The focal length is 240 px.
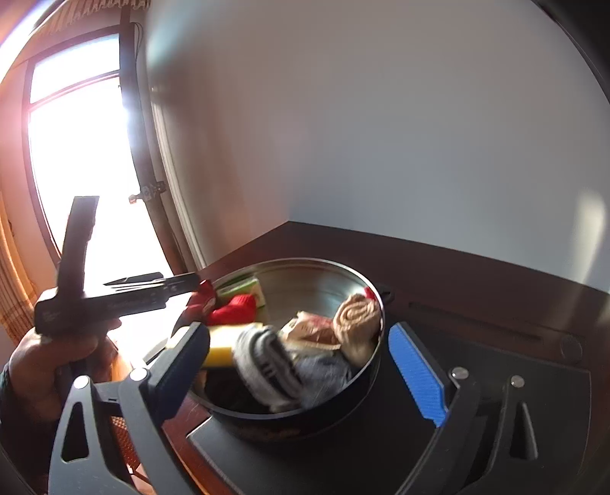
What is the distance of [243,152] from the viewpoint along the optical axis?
2.473 feet

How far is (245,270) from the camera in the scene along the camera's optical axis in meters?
0.389

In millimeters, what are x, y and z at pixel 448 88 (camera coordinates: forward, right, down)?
(284, 288, -328)

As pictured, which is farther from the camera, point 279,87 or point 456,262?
point 279,87

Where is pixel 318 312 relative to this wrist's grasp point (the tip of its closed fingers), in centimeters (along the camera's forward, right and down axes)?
(22.0, 2.9, 4.4)

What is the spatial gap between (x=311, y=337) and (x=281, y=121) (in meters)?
0.598

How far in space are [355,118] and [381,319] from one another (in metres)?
0.448

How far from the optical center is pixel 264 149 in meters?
0.681

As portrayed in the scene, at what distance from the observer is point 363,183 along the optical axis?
1.728ft

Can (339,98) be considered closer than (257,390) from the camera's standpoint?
No

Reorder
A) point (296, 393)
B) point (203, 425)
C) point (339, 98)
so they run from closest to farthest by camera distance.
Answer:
1. point (296, 393)
2. point (203, 425)
3. point (339, 98)

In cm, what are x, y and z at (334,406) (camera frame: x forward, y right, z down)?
(17.1, 3.1, 12.7)

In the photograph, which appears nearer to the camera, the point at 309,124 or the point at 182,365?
the point at 182,365

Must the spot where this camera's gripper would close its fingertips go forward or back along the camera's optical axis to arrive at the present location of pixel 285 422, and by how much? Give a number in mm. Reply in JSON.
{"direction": "forward", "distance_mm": 28}

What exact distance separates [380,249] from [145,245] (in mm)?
854

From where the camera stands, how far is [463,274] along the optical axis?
1.187ft

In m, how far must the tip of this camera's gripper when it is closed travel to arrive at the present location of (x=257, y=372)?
0.076

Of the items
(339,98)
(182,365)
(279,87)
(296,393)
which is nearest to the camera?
(182,365)

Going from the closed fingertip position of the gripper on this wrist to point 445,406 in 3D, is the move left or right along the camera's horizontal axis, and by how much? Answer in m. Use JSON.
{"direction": "right", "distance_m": 0.050}

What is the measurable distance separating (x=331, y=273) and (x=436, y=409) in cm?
28.7

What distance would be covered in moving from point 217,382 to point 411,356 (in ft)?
0.667

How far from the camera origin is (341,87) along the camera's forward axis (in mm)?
427

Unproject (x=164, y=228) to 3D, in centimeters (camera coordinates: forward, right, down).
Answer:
(80.2, -52.5, -12.2)

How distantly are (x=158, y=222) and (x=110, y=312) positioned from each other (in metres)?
0.782

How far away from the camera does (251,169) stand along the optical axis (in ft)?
2.512

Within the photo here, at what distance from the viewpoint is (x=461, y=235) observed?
415 mm

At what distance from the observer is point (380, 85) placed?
370 millimetres
